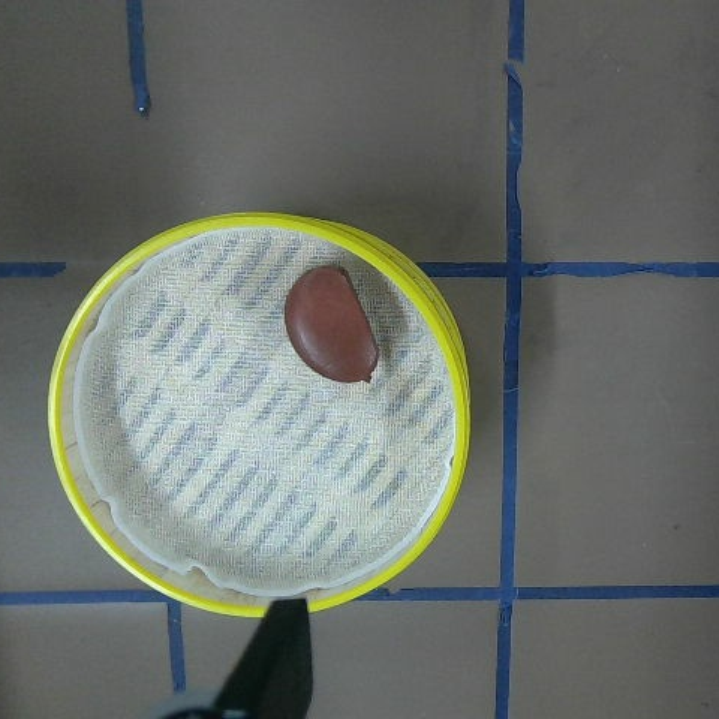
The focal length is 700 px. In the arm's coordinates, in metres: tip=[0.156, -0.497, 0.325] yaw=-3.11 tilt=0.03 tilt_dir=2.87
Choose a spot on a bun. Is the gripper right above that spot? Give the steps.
Bun: at (331, 325)
Where the gripper would land: (470, 391)
Offset right in the image ≈ -0.074 m
Offset up in the image ≈ 0.055 m
Image right, in the arm's axes = (cos(yaw), sin(yaw)) = (cos(-3.11), sin(-3.11)) = (-1.000, -0.032)
Image up, in the arm's axes = (-sin(yaw), cos(yaw)) = (0.032, -1.000)
Move = offset right × image right + offset up × image up = -0.074 × (-1.000, -0.032) + 0.055 × (0.032, -1.000) = (0.076, -0.053) m
Target = tip + move = (0.156, -0.497) + (0.076, -0.053) = (0.232, -0.550) m
Distance to move = √(0.076² + (-0.053)²) = 0.093 m
Lined up (within 0.02 m)? 0.093 ≥ 0.02, so no
